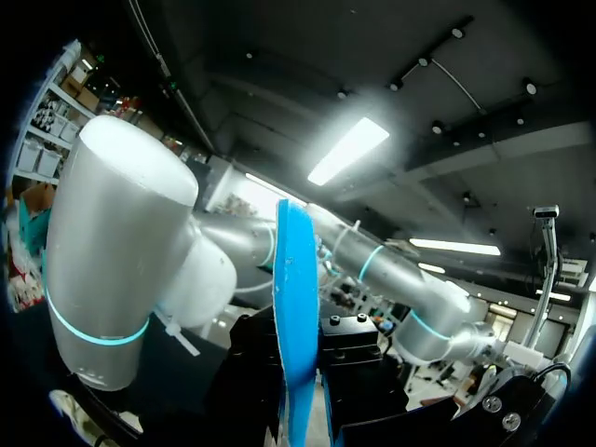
Do you think the surface at (328, 134) or the surface at (421, 342) is closer to the camera? Answer in JSON.
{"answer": "surface at (421, 342)"}

Estimate the camera's range to the surface at (345, 153). In m, please. Answer in JSON.
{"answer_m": 2.16}

How far from the surface at (328, 134) is the surface at (190, 86), in m? Answer in JSON.
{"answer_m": 2.71}

Using depth, how far is the surface at (421, 342) from the surface at (345, 153), in m? Answer in JSON.
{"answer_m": 2.18}

Please tell me the depth of the surface at (355, 112) as seen from the camera. In m, please. Answer in JSON.
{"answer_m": 2.14}

Estimate the distance from the camera to the surface at (223, 162). In m, please. Answer in JSON.
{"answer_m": 4.18}

camera to the surface at (332, 88) distance pls
In m, please. Answer in JSON.
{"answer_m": 1.95}

